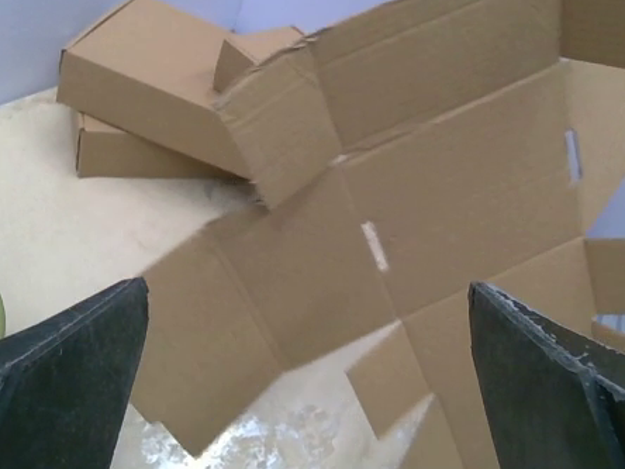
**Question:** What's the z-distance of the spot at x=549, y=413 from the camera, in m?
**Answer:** 0.09 m

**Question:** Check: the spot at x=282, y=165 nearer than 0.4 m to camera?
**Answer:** Yes

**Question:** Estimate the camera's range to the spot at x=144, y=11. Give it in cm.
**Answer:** 66 cm

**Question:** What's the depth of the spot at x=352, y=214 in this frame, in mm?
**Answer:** 232 mm

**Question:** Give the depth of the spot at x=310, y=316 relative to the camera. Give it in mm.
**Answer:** 253 mm

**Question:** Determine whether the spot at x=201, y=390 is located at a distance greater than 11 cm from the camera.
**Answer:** Yes

